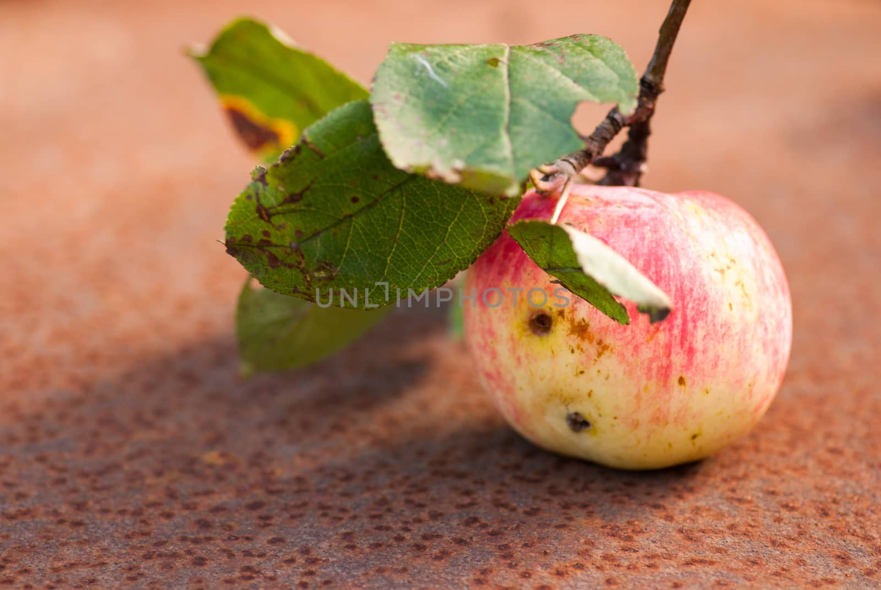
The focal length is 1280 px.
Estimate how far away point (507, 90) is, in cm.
23.5
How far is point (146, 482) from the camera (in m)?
0.28
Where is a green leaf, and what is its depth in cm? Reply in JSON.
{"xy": [355, 220], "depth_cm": 24.8}
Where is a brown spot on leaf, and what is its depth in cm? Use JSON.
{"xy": [251, 130], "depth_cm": 33.9}
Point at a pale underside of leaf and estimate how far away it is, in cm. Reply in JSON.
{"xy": [493, 104], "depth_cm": 23.2}
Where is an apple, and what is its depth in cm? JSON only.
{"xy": [639, 357], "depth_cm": 25.2}
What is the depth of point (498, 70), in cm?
23.9
